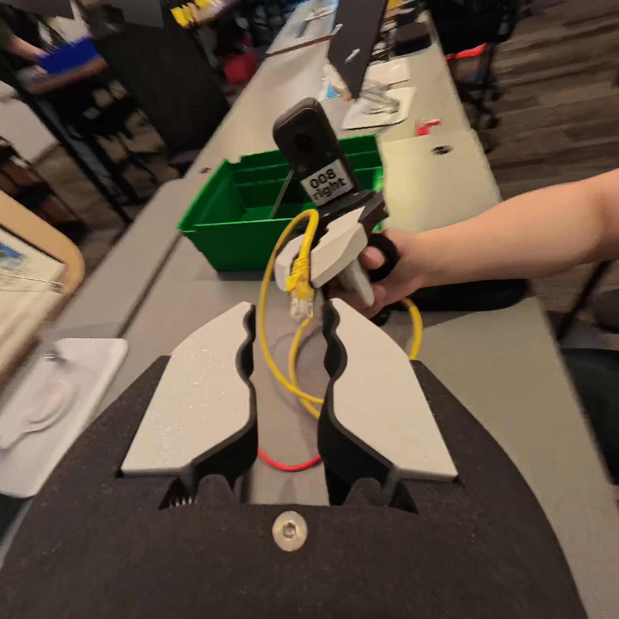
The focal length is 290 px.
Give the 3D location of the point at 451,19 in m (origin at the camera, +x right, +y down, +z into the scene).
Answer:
(0.716, -1.476, 1.635)

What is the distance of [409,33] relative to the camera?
1.13 m

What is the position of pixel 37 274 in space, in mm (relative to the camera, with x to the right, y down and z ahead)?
(-323, -41, 333)

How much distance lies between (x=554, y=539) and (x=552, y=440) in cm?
28.2

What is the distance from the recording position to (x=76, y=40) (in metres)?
1.69

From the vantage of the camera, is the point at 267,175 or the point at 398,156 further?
the point at 398,156

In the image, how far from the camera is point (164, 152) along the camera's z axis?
307.7cm

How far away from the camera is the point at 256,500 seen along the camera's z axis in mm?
278

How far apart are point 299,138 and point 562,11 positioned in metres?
4.37

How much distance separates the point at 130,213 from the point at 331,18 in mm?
1926

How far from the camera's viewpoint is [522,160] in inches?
67.45

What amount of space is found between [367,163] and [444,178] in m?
0.15

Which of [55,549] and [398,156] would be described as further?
[398,156]

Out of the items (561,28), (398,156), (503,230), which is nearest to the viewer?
(503,230)

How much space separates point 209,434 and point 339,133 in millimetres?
930

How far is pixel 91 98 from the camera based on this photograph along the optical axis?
229.3cm

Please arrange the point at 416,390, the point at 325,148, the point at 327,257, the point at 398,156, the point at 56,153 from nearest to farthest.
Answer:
the point at 416,390 < the point at 327,257 < the point at 325,148 < the point at 398,156 < the point at 56,153

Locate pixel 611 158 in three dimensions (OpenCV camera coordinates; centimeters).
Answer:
(146.2, -72.9, 156.8)

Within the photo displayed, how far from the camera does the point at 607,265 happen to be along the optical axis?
0.80m

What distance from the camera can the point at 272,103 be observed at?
113.9 cm

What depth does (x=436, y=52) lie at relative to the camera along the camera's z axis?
3.509 ft

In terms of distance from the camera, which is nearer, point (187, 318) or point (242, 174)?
point (187, 318)

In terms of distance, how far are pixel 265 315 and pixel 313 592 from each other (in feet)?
1.30
